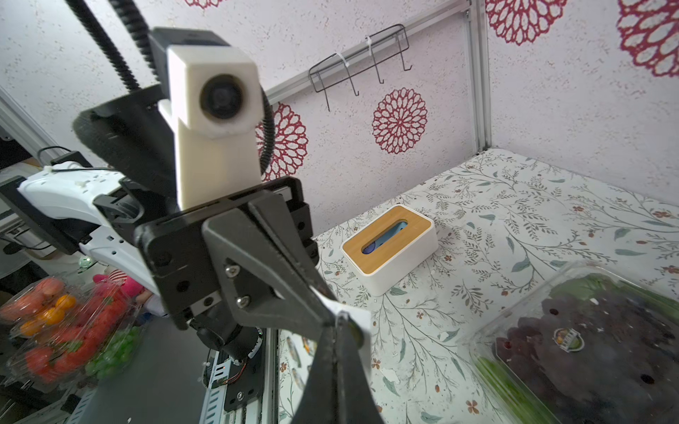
* **more distant of the spot at column 381, row 275 / the spot at column 262, row 52:** The spot at column 262, row 52
* **the spot at column 259, row 60 or the spot at column 553, row 307 nearer camera:** The spot at column 553, row 307
* **est. distance the spot at column 506, row 96 to the spot at column 368, row 336:** 762 mm
* **the spot at column 412, row 219 camera distance:** 510 mm
* **the spot at column 368, row 336 camera distance:** 97 mm
